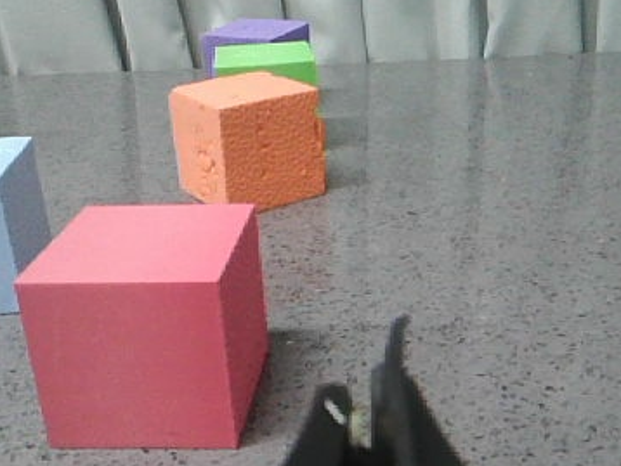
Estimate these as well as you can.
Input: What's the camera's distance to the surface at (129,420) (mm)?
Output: 272 millimetres
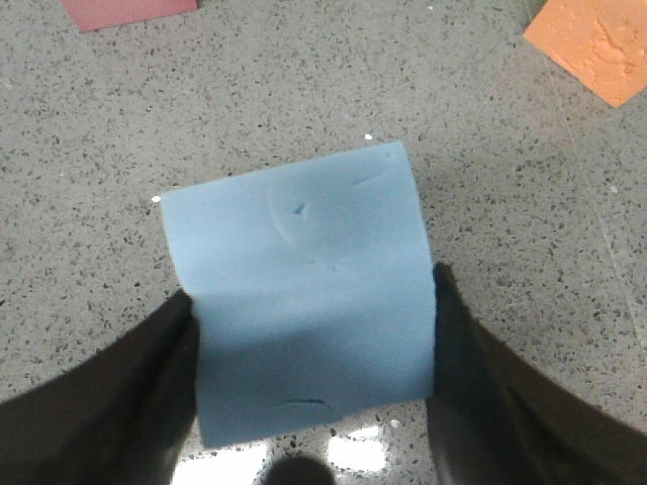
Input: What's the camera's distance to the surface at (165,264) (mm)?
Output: 229 millimetres
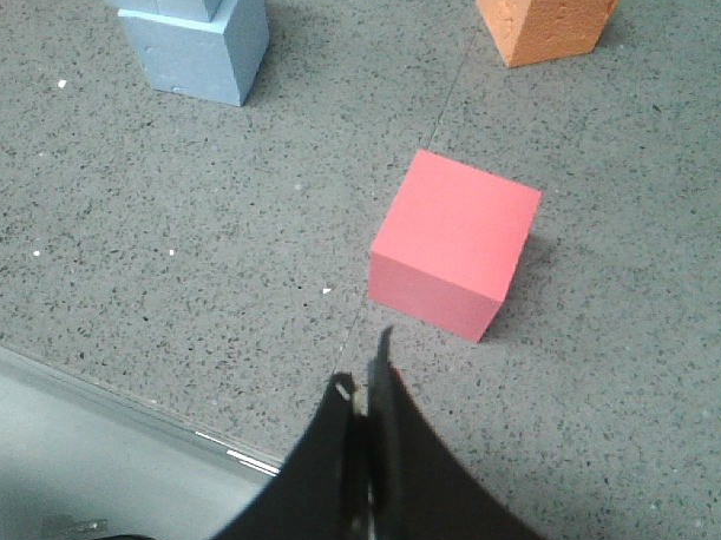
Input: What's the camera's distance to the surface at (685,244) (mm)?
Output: 325 millimetres
